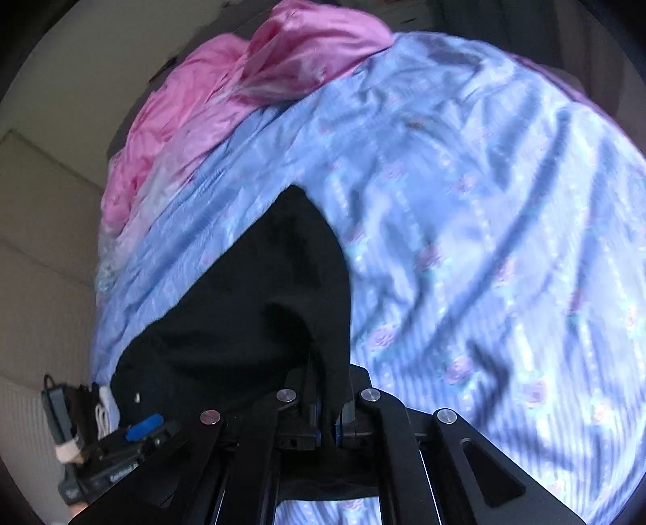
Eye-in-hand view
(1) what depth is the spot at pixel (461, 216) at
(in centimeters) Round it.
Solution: ~16 cm.
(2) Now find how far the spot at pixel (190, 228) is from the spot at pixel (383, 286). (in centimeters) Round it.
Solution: ~31 cm.
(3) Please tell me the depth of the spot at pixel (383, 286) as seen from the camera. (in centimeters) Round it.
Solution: ~18 cm.
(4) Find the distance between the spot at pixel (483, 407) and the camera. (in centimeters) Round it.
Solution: ~12 cm.
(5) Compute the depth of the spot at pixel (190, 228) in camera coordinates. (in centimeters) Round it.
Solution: ~34 cm.
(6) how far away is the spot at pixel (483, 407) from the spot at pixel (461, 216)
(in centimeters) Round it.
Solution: ~13 cm.
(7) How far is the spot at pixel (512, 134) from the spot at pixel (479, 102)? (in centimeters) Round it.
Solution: ~6 cm.
